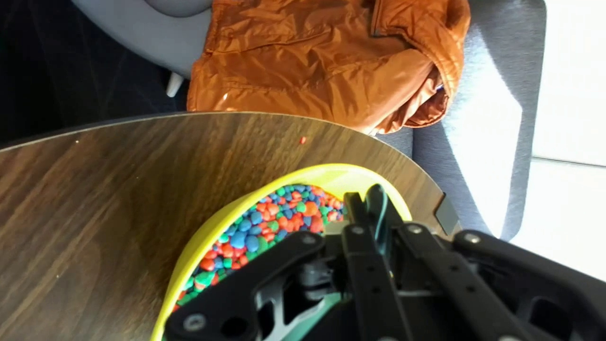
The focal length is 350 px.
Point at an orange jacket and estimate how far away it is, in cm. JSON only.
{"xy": [322, 71], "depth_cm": 68.3}
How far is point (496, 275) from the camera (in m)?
0.112
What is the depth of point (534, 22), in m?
1.237
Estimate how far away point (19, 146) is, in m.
0.144
